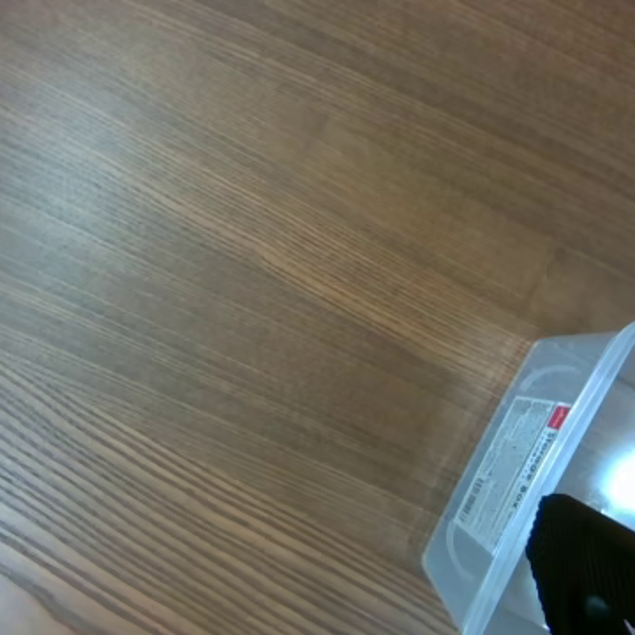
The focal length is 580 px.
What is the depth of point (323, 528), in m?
0.346
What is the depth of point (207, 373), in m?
0.344
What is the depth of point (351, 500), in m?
0.347
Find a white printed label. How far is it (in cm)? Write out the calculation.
Location: (521, 441)
Edges: (471, 537), (544, 400)
Size in the image = √((544 - 471)² + (537 - 400)²) = 155 px
True size ≈ 8.3 cm
Distance from the camera = focal length × true size / size in the image = 580 × 8.3 / 155 = 31.1 cm
